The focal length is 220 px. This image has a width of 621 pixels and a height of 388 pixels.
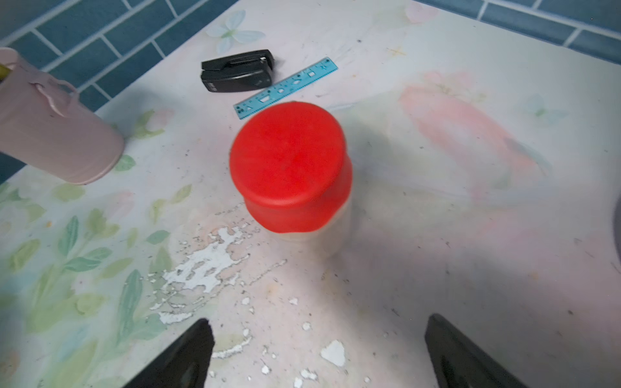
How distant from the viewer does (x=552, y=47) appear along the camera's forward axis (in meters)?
0.303

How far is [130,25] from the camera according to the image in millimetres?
366

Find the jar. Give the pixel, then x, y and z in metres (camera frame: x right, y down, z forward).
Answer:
[288, 157], at (-0.012, -0.020, 0.111)

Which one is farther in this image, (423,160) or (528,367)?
(423,160)

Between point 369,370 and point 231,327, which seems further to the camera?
point 231,327

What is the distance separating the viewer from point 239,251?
235 millimetres

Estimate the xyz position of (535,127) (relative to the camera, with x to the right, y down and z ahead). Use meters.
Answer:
(0.262, -0.081, 0.256)

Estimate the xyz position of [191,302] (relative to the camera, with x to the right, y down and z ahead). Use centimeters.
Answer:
(-12.4, 9.5, 22.1)

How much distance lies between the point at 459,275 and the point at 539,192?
125 millimetres

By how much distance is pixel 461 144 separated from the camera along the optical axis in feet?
0.844

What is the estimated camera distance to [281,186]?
0.107 metres

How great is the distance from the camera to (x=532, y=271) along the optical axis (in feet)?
0.655

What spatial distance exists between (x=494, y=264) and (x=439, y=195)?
76 mm

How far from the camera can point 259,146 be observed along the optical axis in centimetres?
11.5

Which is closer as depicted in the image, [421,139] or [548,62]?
[421,139]

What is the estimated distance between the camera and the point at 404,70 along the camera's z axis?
0.312 m

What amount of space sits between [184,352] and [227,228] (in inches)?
7.12

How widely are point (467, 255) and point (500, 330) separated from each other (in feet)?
0.199
